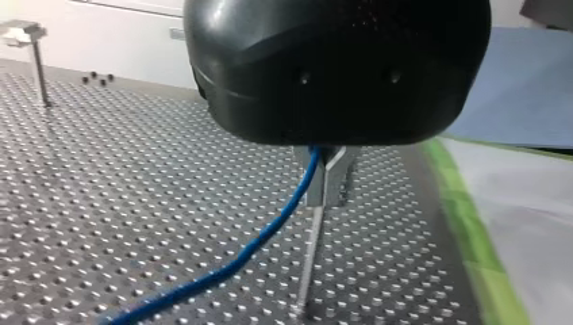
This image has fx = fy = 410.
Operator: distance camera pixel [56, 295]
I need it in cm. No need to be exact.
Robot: 31 centimeters
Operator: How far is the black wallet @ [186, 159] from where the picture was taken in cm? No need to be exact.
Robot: No black wallet in this image
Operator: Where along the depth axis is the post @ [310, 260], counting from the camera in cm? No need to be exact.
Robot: 30 centimeters
